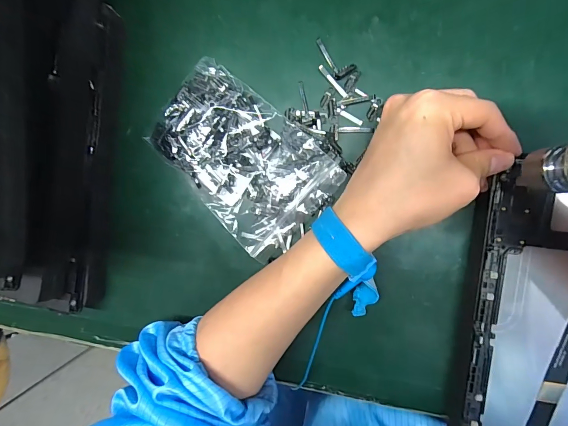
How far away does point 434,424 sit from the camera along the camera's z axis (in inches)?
11.37

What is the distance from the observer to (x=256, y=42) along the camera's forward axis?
0.271 meters

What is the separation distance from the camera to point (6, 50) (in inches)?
6.89

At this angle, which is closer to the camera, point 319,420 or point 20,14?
point 20,14

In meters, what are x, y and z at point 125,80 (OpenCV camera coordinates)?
(-0.131, -0.110, 0.280)

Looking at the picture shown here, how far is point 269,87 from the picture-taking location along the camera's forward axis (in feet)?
0.873

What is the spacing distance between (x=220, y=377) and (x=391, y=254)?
6.13 inches

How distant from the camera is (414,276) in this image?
0.878ft

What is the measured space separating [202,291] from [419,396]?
20.0cm

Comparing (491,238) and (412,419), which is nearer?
(491,238)

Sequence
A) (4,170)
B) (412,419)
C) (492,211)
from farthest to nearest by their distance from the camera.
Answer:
(412,419) → (492,211) → (4,170)

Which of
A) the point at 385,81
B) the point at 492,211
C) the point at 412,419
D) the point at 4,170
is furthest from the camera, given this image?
the point at 412,419

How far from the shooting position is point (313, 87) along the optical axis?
26.4 cm

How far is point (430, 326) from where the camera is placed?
26.9cm

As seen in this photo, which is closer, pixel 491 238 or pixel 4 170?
pixel 4 170

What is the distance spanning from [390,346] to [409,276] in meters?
0.060

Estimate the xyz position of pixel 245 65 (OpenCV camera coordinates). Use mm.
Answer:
(-31, -118, 269)

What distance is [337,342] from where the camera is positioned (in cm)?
27.7

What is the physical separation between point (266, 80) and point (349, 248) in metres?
0.151

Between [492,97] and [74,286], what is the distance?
0.364 m

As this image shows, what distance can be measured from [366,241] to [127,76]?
0.235 meters

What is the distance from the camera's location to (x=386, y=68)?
25.8 centimetres

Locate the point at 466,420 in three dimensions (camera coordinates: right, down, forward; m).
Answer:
(0.133, 0.151, 0.244)
